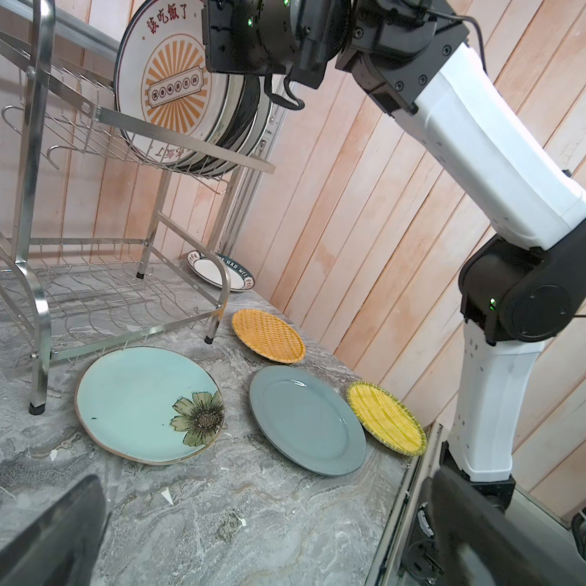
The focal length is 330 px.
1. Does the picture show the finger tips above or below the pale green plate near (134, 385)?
Below.
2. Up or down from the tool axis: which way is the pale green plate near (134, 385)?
Down.
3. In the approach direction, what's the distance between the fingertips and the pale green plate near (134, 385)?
Approximately 30 centimetres.
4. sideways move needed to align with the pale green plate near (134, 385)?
Left by 19 centimetres.
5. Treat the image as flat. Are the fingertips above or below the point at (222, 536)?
Above.
